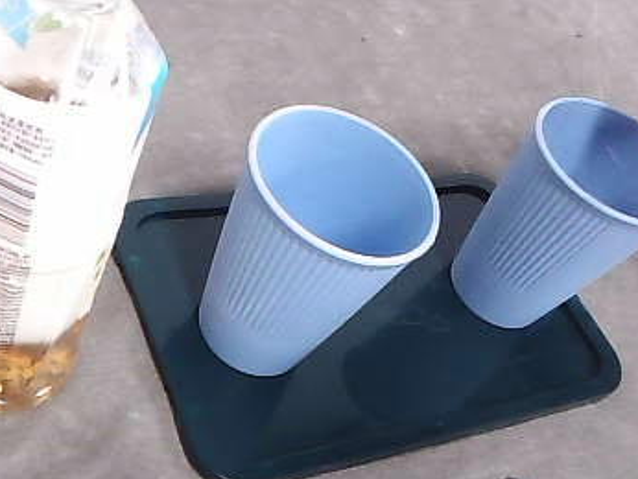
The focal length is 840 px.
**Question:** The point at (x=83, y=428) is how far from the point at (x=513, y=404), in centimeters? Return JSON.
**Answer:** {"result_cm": 22.3}

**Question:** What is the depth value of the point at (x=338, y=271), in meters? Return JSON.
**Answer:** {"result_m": 0.317}

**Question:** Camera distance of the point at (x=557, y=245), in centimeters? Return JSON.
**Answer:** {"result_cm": 42.2}

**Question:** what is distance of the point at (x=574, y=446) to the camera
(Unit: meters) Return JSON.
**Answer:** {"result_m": 0.449}

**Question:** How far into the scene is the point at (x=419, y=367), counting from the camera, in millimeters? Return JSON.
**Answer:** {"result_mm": 433}

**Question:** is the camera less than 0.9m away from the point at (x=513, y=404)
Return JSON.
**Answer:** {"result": true}

